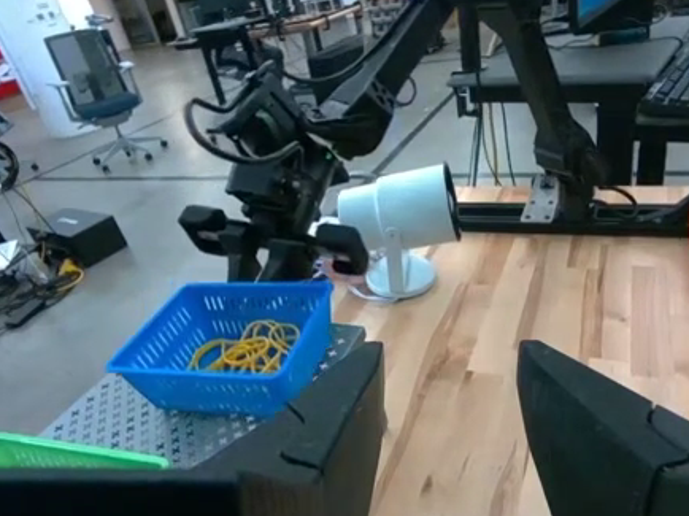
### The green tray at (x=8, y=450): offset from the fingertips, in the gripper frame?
left: 27.3 cm; down: 17.1 cm; forward: 17.7 cm

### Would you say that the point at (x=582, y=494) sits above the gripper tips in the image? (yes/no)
no

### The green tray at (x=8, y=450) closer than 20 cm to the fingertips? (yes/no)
no

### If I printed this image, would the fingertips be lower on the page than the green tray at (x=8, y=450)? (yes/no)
no

